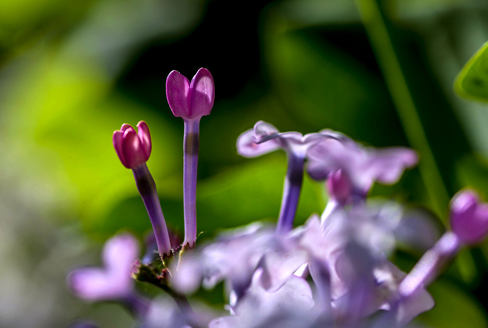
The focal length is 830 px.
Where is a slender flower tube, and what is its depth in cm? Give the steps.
Position in the image: (191, 113)
Opposite edges: (189, 245), (198, 70)
Apparent size = √((198 − 189)² + (245 − 70)²) = 175 px
Physical size ≈ 1.4 cm
Depth = focal length × physical size / apparent size = 830 × 1.4 / 175 = 6.6 cm
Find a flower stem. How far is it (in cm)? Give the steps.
Position in the image: (190, 177)
Opposite edges: (190, 246), (191, 119)
Apparent size = √((191 − 190)² + (246 − 119)²) = 127 px
Physical size ≈ 1.0 cm
Depth = focal length × physical size / apparent size = 830 × 1.0 / 127 = 6.5 cm
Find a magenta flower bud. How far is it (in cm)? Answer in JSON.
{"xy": [190, 94], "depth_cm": 6.6}
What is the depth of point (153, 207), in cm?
6.6
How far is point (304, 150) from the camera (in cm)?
7.2
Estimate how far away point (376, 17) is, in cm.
9.6
